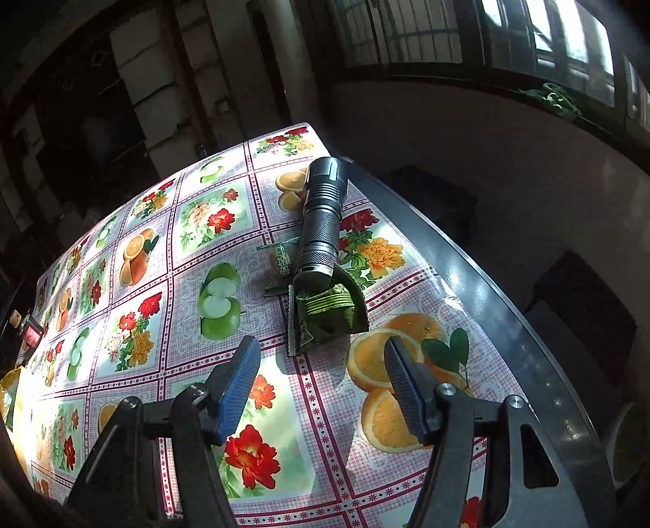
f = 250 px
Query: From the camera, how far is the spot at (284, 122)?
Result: around 1689 mm
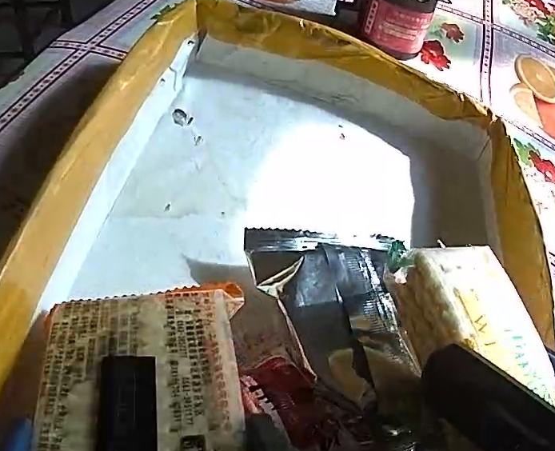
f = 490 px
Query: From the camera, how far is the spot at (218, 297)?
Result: around 146 mm
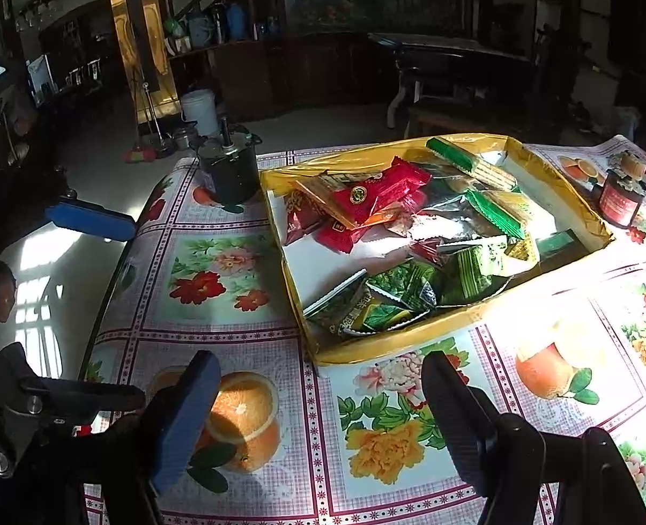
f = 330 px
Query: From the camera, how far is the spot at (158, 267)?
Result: around 255 mm
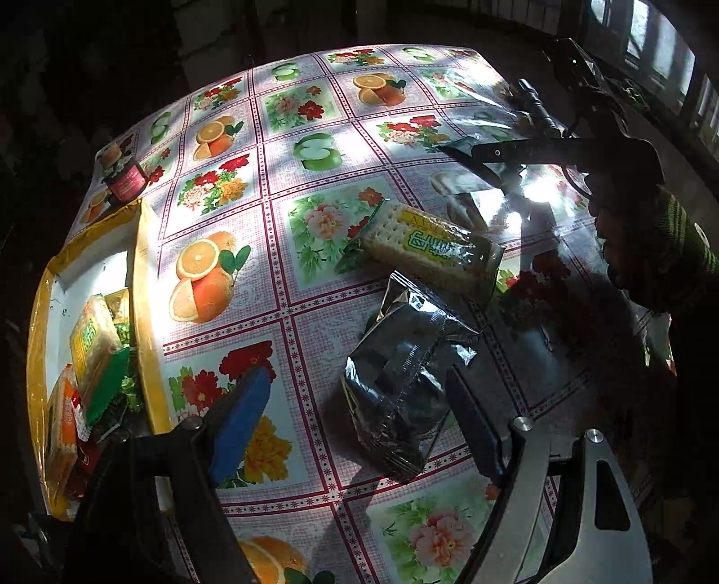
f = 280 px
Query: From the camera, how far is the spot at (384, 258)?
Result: around 187 mm
